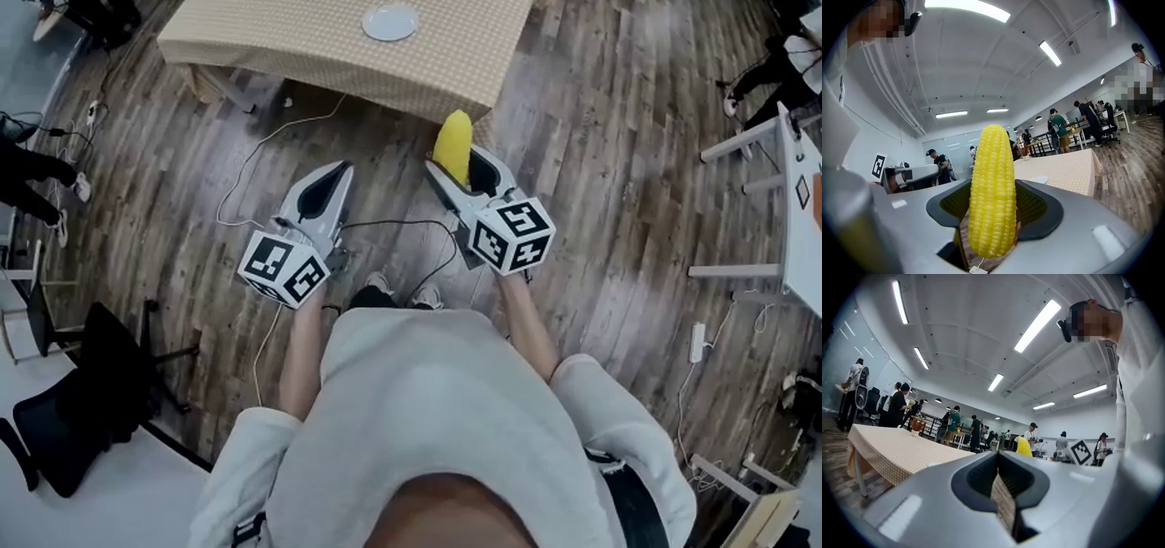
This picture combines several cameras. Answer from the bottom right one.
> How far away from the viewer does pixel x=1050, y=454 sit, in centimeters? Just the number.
353.3
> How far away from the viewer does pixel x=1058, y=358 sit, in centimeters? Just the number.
165.1
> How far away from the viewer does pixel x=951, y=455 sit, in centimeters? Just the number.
73.4
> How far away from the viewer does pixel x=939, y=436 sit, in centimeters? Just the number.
202.8
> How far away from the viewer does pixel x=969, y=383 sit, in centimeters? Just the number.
417.7
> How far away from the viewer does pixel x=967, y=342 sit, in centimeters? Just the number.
220.4
